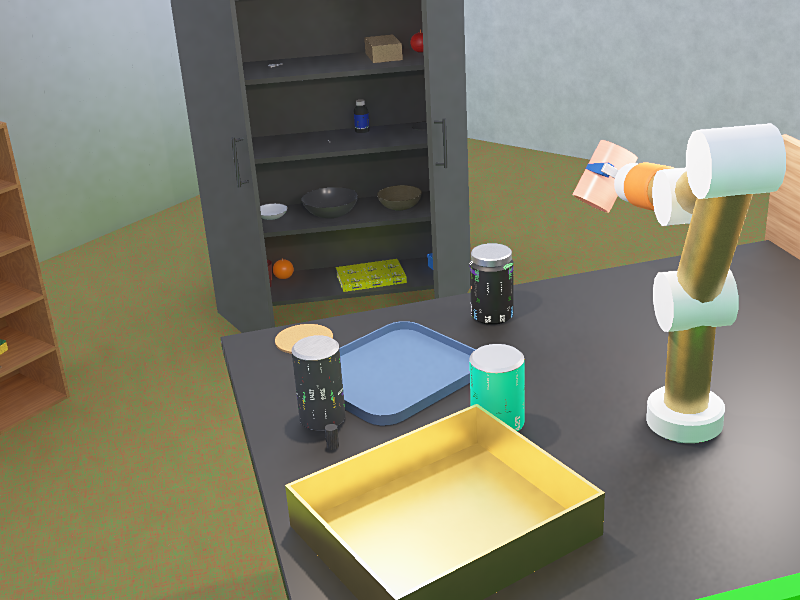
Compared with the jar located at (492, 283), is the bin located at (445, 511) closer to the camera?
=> Yes
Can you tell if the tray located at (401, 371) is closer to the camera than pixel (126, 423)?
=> Yes
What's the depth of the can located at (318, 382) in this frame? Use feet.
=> 4.6 feet
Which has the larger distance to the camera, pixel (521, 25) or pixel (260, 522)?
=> Pixel (521, 25)
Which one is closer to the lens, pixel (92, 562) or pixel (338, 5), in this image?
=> Pixel (92, 562)
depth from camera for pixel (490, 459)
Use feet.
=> 4.5 feet
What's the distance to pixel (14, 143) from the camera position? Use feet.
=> 12.5 feet
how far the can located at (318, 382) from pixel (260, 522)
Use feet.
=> 4.0 feet
